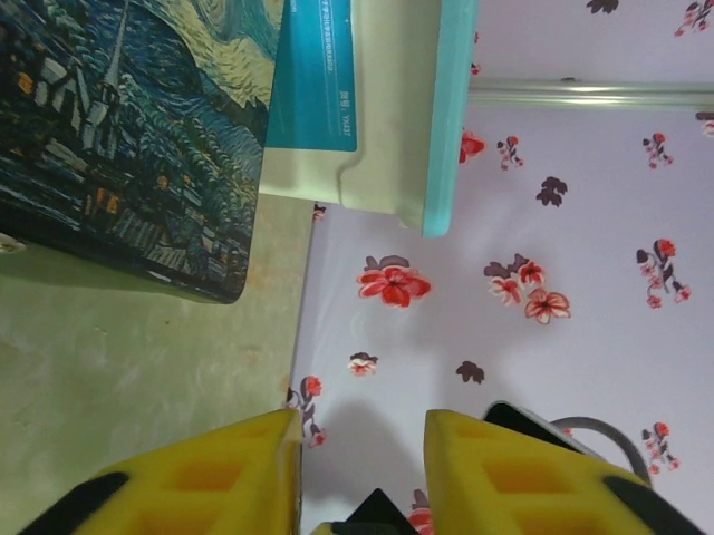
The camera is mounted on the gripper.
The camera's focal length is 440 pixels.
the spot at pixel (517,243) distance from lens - 71.8 cm
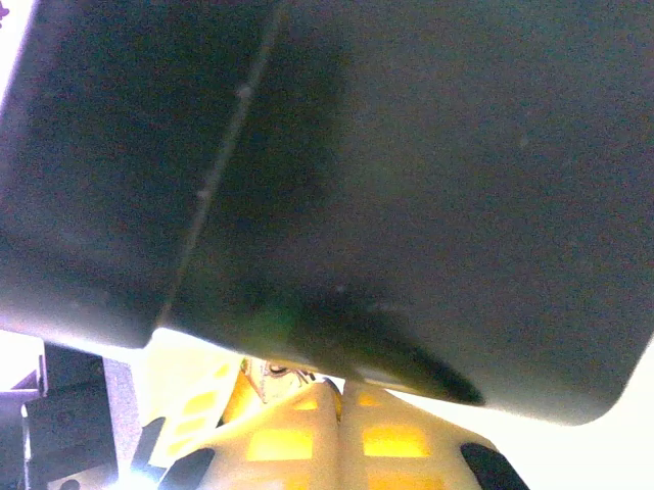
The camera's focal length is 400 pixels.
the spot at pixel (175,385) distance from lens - 10.6 cm
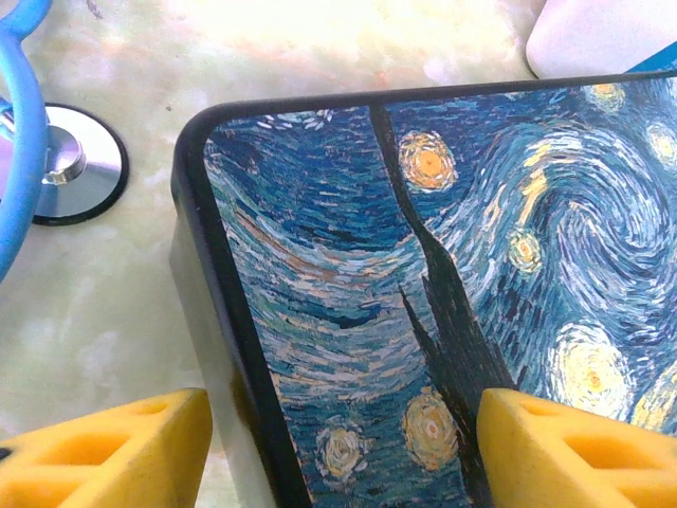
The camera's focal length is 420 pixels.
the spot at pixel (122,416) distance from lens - 7.5 cm
